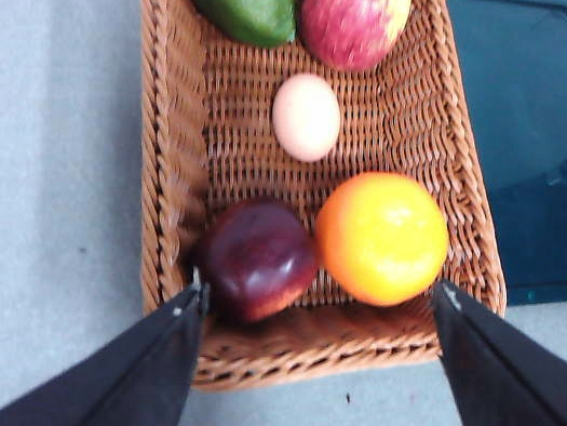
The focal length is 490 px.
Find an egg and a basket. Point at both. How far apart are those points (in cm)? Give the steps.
Egg: at (305, 105), depth ≈ 30.4 cm
Basket: at (214, 156), depth ≈ 31.5 cm
Offset across the image ≈ 6.6 cm
Depth offset = 31.5 - 30.4 = 1.1 cm
Total distance = sqrt(offset across the image^2 + depth offset^2) = sqrt(6.6^2 + 1.1^2) = 6.7 cm
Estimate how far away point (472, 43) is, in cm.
41.7
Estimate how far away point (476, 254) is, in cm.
29.5
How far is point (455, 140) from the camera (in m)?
0.313
